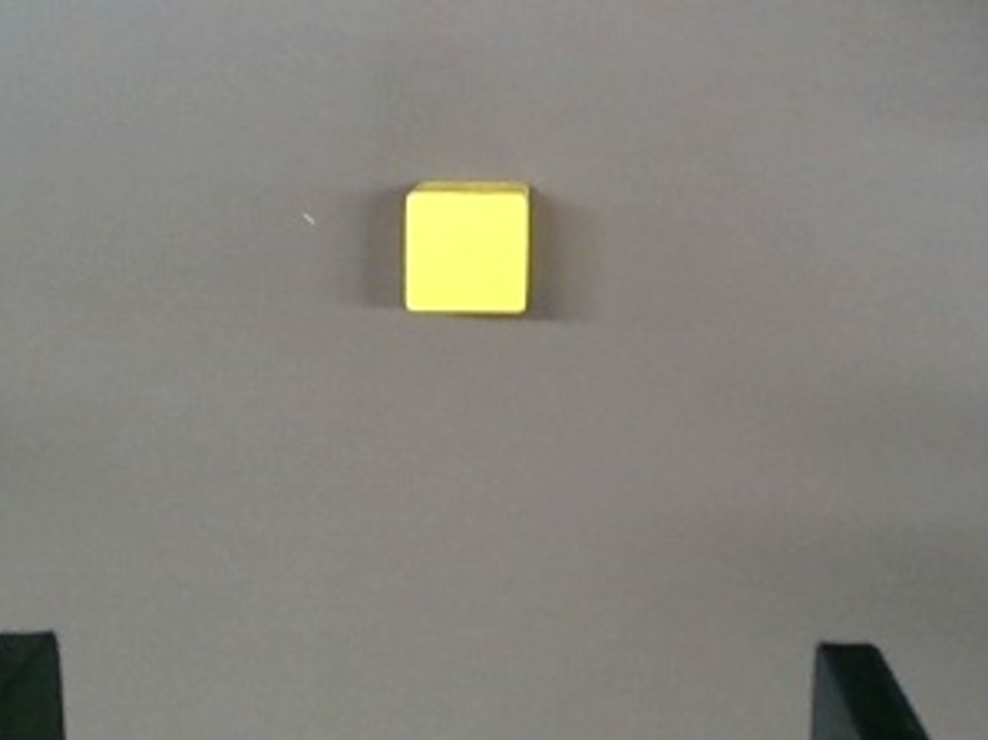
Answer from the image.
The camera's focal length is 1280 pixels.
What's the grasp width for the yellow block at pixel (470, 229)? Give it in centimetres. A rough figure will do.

Something like 5 centimetres.

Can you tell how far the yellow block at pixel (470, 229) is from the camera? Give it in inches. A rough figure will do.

21 inches from the camera.

